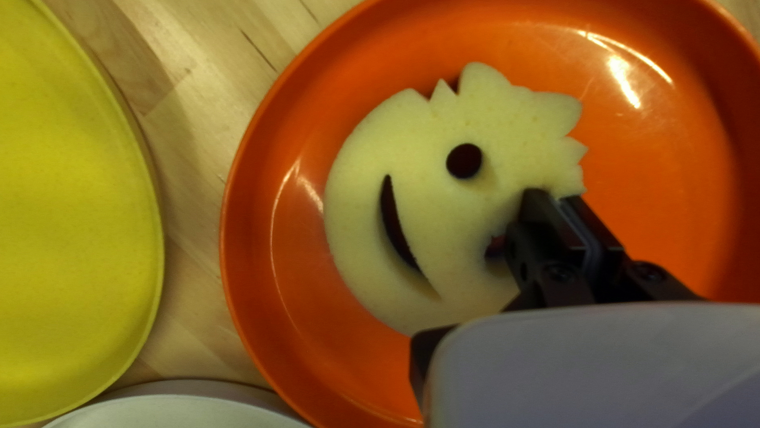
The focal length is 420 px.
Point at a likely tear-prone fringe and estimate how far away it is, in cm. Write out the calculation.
Position in the image: (546, 111)
Edges: (369, 311), (517, 86)
Span in pixels = √((517 - 369)² + (311 - 86)²) = 269 px
True span ≈ 10.3 cm
Depth = focal length × true span / span in pixels = 420 × 10.3 / 269 = 16.1 cm
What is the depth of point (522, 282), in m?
0.134
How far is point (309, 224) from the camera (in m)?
0.204
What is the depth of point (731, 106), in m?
0.174
